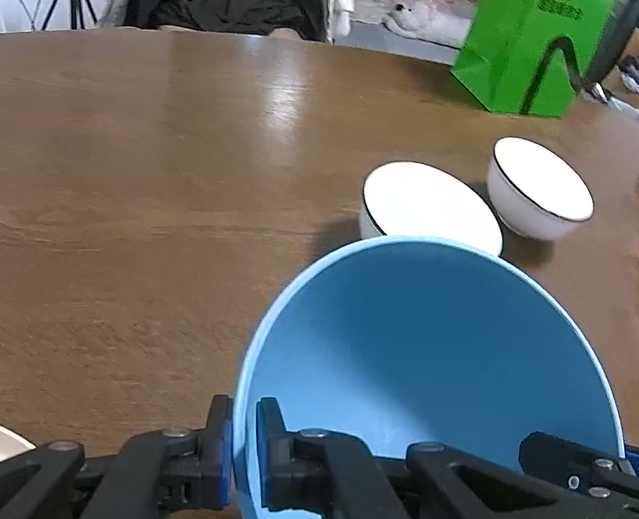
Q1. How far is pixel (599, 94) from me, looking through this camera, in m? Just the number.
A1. 2.188

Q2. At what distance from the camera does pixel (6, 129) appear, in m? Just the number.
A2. 0.430

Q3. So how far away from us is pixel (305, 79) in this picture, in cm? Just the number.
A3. 60.7

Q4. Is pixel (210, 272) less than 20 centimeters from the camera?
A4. no

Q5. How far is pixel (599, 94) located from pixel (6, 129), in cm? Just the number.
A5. 250.7

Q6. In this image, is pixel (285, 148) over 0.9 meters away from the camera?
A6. no

